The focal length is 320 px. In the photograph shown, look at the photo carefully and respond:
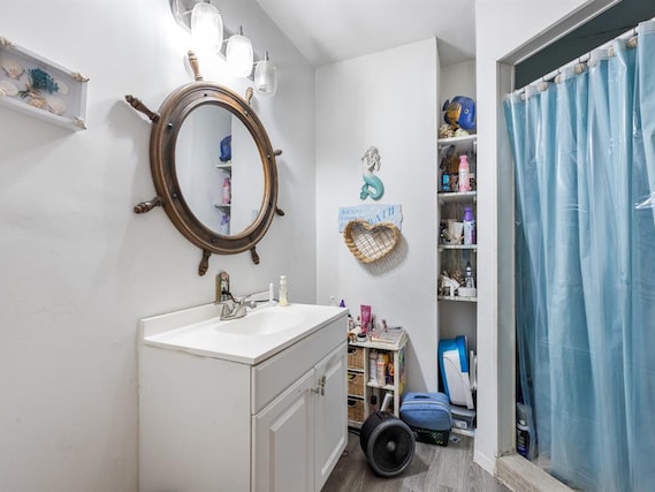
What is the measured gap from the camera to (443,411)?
6.00 feet

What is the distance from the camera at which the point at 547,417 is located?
1435 mm

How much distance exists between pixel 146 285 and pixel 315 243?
53.5 inches

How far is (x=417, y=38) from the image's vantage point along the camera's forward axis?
2107 millimetres

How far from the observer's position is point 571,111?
132 centimetres

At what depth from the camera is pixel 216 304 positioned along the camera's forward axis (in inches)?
58.0

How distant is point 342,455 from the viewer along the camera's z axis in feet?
5.76

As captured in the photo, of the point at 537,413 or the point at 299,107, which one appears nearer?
the point at 537,413

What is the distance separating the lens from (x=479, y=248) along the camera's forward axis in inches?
66.9

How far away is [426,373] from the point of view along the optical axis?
209cm

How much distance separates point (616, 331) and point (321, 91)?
2.25 m

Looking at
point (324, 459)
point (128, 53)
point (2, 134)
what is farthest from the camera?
point (324, 459)

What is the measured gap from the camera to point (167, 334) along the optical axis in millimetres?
1207

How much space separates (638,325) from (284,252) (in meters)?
1.66

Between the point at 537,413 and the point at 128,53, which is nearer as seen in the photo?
the point at 128,53

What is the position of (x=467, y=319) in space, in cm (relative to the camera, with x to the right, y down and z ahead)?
(99, 51, 223)

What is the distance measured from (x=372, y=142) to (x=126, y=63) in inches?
60.0

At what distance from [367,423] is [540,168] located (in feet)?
4.94

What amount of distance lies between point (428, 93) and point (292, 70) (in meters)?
0.91

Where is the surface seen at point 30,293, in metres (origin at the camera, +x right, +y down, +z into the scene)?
(-0.80, 0.13, 0.91)

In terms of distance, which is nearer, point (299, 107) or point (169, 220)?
point (169, 220)

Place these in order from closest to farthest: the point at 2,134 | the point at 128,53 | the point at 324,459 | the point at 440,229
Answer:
the point at 2,134, the point at 128,53, the point at 324,459, the point at 440,229

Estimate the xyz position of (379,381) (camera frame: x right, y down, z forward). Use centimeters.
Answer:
(32, 84, 199)
